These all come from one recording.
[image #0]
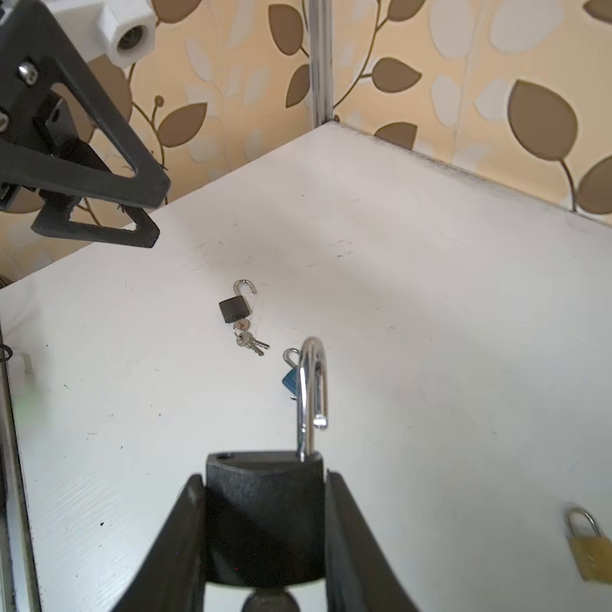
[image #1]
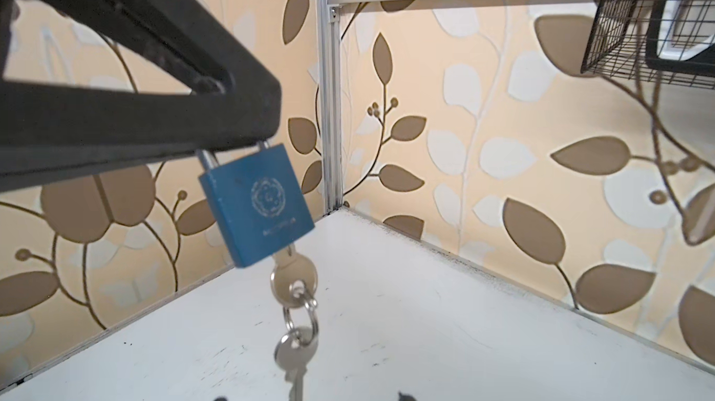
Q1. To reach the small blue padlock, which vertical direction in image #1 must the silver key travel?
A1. up

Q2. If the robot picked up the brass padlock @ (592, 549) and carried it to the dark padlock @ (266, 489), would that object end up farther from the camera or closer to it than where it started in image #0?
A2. closer

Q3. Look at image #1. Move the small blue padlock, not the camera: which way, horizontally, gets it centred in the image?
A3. right

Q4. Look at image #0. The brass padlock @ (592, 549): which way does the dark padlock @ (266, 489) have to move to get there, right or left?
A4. right

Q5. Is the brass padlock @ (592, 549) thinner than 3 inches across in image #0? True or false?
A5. True

